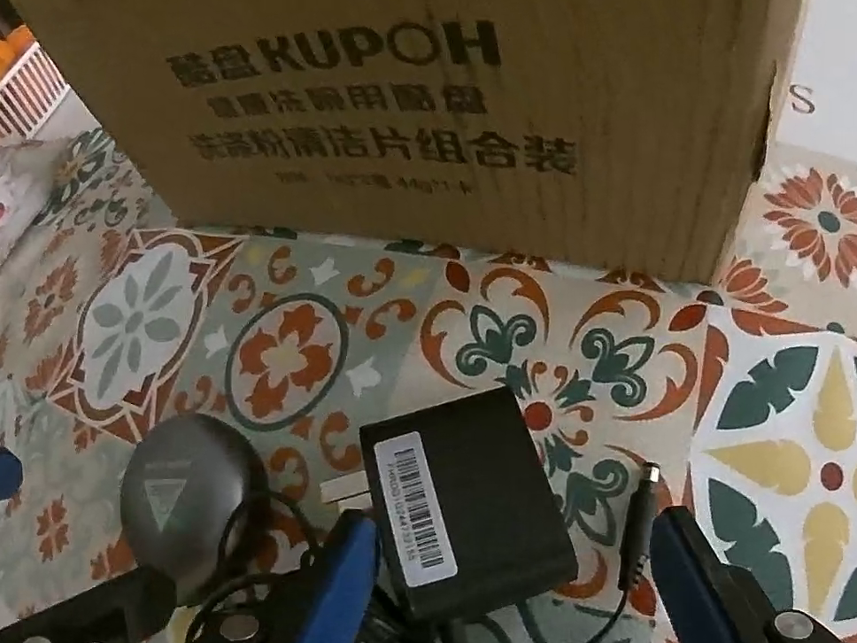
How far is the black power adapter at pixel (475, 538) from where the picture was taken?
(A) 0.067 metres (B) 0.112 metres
B
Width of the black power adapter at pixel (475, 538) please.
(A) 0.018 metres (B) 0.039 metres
B
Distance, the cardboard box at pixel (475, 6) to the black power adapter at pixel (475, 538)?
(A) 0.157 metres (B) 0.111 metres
B
